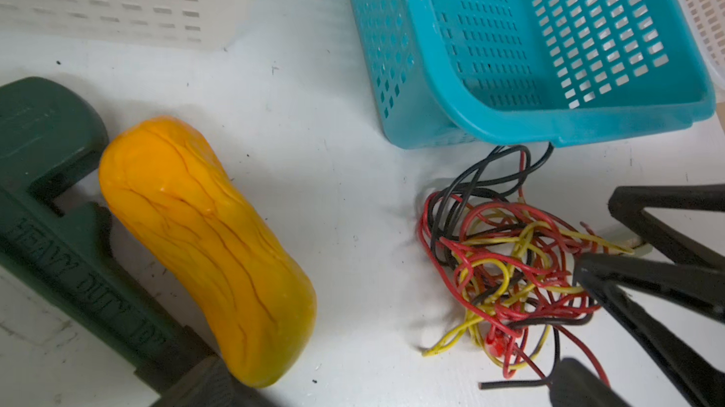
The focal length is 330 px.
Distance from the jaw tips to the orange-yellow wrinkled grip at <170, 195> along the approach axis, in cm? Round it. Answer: 6 cm
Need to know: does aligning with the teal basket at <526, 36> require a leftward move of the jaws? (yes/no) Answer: No
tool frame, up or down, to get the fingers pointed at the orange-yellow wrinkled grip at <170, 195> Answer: Up
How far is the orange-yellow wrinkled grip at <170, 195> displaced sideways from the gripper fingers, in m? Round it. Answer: Left: 0.09 m
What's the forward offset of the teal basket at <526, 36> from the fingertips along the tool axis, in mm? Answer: 299 mm
